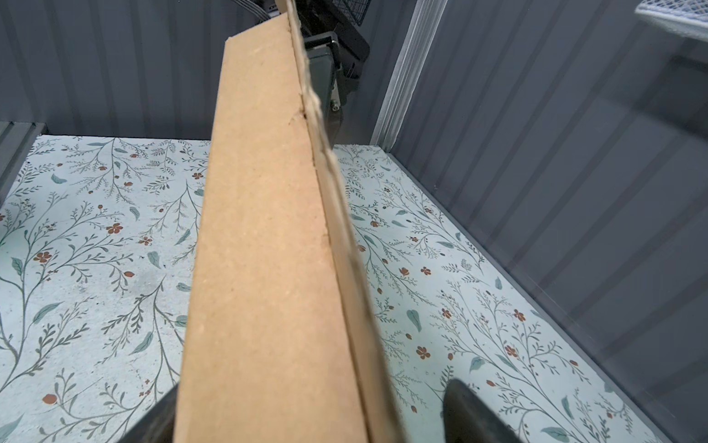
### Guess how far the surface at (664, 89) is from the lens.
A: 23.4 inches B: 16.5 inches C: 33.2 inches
B: 16.5 inches

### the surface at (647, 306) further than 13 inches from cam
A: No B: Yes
B: Yes

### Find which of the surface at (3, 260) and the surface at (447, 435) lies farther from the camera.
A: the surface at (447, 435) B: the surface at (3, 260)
B: the surface at (3, 260)

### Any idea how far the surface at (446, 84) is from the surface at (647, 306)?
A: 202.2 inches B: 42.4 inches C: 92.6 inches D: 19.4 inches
D: 19.4 inches

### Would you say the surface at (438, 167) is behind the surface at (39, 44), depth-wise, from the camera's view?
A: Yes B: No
A: Yes

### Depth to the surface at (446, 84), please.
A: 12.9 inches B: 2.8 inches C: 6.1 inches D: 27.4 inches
D: 27.4 inches

